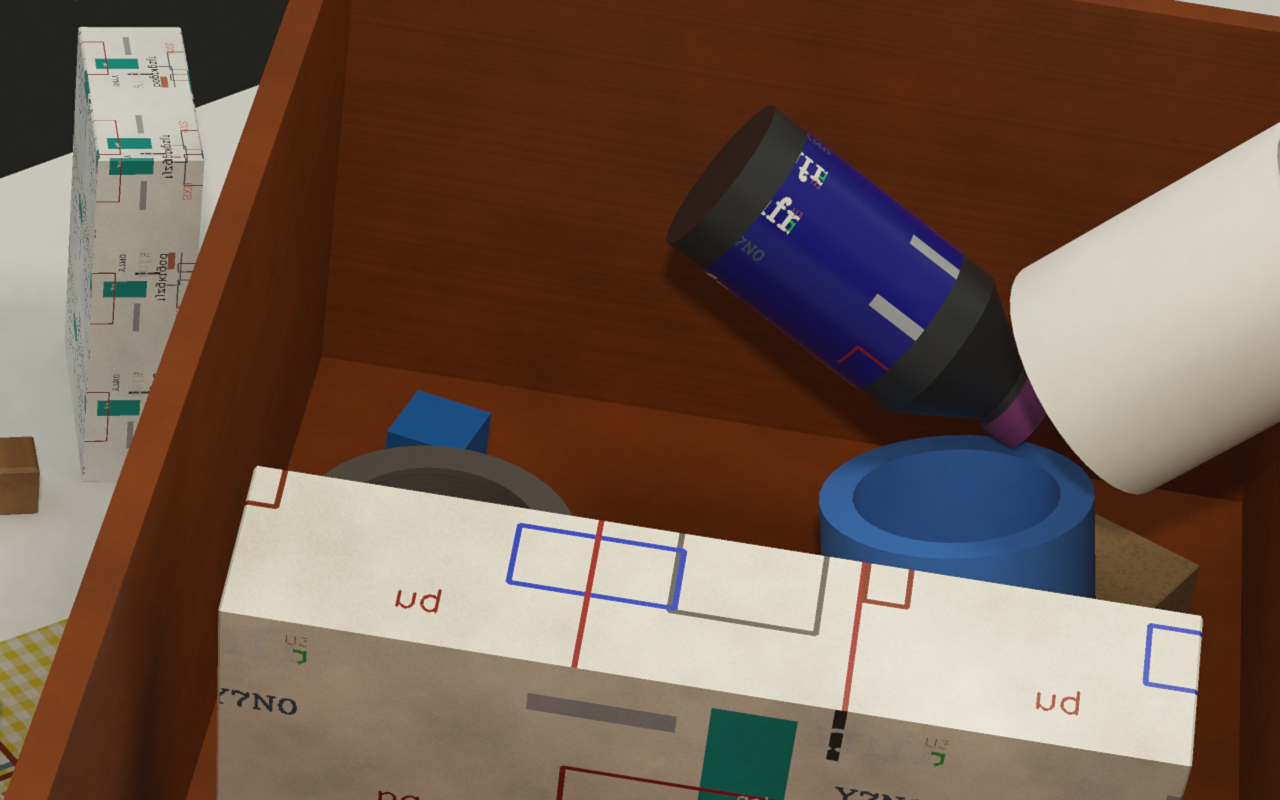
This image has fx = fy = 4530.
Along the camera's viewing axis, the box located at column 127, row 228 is 1.7 m out.
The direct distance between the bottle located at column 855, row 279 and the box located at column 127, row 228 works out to 0.3 m.
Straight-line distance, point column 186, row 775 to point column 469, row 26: 0.3 m.
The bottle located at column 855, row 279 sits 1.6 m from the camera.
